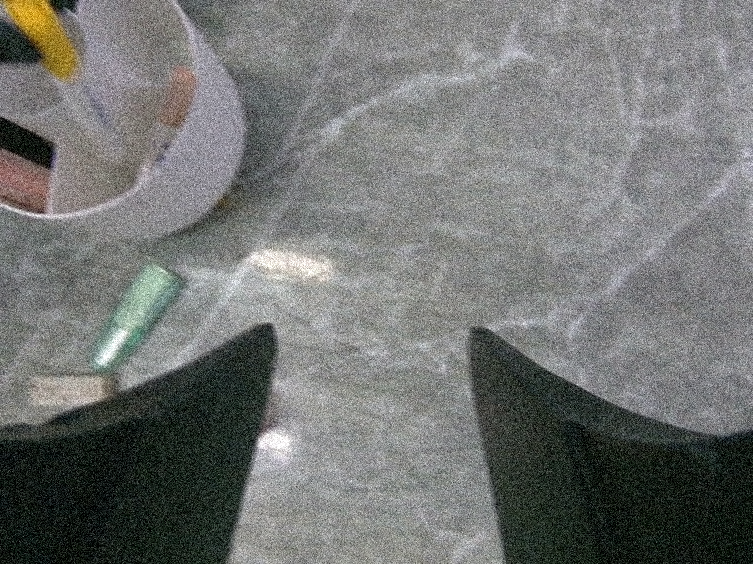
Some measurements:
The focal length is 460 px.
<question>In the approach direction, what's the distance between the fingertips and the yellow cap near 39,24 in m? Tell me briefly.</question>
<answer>Estimated 0.071 metres.</answer>
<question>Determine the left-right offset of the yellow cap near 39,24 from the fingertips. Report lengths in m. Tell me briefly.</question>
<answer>From here, 0.104 metres left.</answer>
